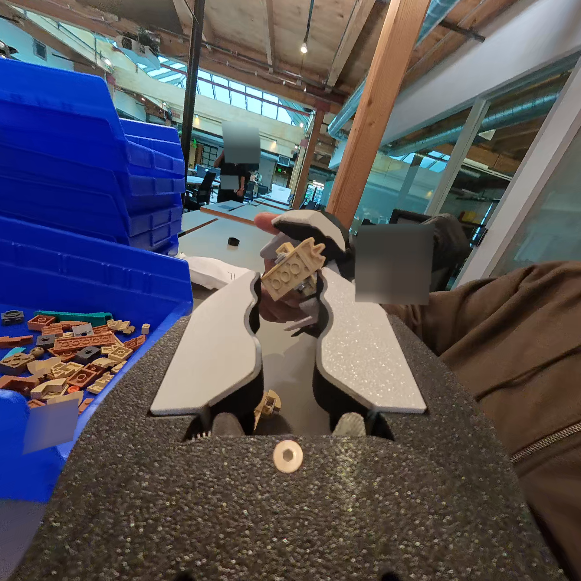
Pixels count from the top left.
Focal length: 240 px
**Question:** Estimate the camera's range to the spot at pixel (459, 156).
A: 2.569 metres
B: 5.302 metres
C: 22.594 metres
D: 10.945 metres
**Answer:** A: 2.569 metres

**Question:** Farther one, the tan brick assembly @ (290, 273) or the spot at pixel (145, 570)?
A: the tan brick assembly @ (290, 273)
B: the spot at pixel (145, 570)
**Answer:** A: the tan brick assembly @ (290, 273)

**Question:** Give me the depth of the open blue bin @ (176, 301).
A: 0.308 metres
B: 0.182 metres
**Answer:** A: 0.308 metres

